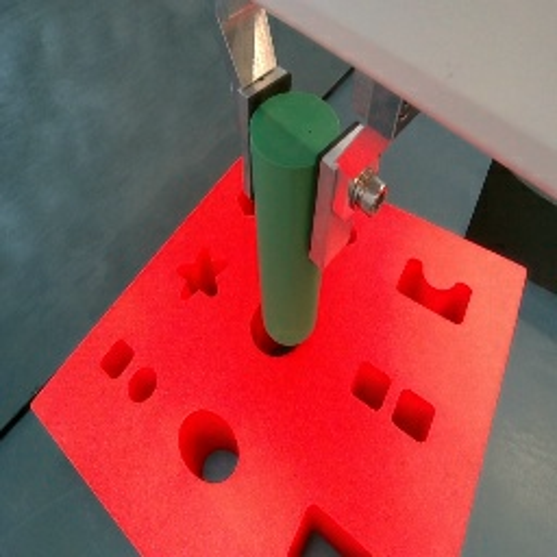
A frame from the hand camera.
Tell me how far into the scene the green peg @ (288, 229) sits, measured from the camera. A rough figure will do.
Its depth is about 13 cm.
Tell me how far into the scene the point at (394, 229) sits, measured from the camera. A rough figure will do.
Its depth is about 25 cm.
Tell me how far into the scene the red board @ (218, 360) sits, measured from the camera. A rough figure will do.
Its depth is about 21 cm.
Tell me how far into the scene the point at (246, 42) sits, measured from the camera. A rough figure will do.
Its depth is about 12 cm.
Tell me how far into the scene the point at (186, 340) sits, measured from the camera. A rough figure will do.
Its depth is about 22 cm.
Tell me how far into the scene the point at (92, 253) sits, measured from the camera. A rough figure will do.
Its depth is about 29 cm.
